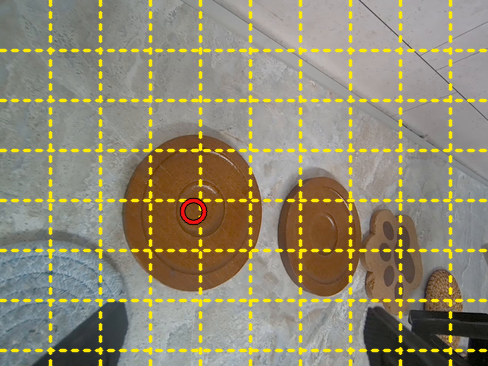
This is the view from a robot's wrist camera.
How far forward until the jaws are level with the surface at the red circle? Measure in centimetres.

It's 10.4 centimetres.

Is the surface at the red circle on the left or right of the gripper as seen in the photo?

Left!

